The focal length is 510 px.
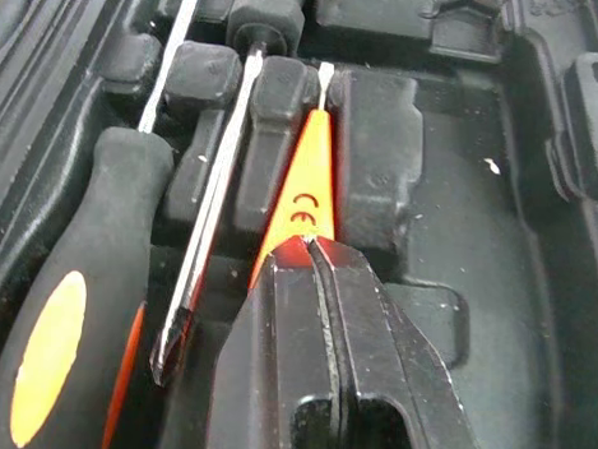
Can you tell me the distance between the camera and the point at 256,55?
13.7 cm

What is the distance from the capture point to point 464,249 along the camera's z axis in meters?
0.127

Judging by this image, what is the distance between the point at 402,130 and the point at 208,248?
54 mm

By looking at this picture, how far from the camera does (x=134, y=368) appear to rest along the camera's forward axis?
3.87 inches

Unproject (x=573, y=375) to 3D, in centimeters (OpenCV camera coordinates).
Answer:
(5.7, 3.2, 10.8)

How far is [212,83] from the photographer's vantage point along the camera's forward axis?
12.6 centimetres

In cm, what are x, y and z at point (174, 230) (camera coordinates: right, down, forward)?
(-2.8, 0.1, 11.2)

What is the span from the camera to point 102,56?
12.8 cm

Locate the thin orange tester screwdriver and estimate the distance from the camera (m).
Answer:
(296, 194), 0.113 m

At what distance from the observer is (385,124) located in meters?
0.123

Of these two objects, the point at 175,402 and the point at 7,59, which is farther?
the point at 7,59

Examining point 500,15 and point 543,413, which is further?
point 500,15

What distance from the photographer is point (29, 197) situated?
0.105m

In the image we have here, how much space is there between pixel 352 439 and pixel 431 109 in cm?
10.7

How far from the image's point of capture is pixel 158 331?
0.103 meters

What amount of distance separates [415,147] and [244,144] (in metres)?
0.040

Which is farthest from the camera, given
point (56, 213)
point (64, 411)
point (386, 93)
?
point (386, 93)

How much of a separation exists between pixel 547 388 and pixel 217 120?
9.6 centimetres
